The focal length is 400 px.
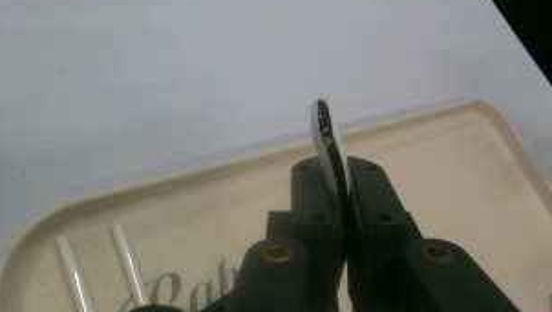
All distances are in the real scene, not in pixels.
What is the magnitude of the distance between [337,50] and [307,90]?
2.25 inches

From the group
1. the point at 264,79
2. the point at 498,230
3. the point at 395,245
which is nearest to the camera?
the point at 395,245

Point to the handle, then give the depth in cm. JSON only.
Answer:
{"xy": [329, 152], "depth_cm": 9.3}

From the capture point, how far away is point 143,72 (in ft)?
0.67

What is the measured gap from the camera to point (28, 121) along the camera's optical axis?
0.545ft

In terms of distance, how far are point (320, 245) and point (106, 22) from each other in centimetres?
18.1

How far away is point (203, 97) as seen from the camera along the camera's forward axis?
215 mm

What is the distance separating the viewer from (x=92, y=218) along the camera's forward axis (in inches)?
6.04

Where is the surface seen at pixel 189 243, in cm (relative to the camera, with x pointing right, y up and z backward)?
(-3.7, -3.7, -16.9)

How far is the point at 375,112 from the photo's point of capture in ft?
0.93

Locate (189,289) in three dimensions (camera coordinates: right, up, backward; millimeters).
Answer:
(-35, -54, -160)

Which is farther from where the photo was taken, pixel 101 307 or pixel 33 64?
pixel 33 64

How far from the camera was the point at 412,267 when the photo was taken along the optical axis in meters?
0.07

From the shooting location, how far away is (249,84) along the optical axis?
23.4cm

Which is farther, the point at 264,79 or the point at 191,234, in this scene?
the point at 264,79

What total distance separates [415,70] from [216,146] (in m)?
0.21

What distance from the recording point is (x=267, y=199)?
0.650ft

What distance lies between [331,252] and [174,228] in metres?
0.11
